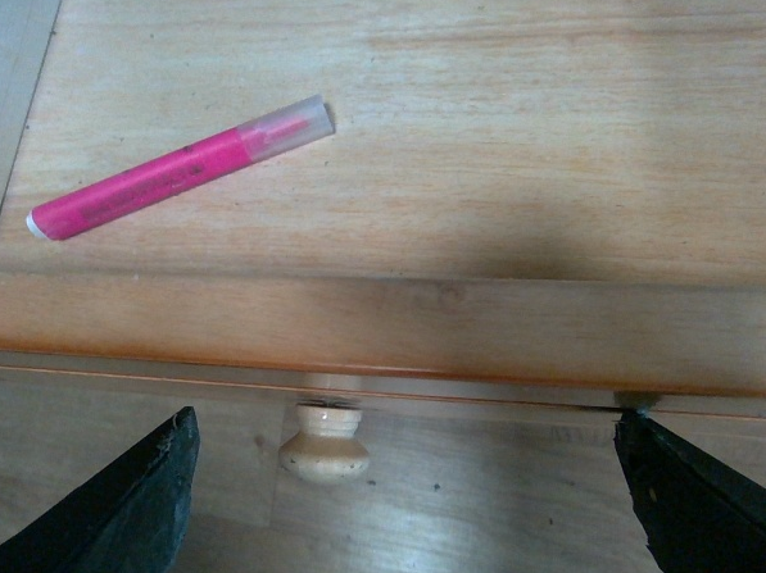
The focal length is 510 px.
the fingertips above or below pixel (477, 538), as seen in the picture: above
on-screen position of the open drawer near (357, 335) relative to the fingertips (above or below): above
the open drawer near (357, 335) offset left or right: left 0.8 cm
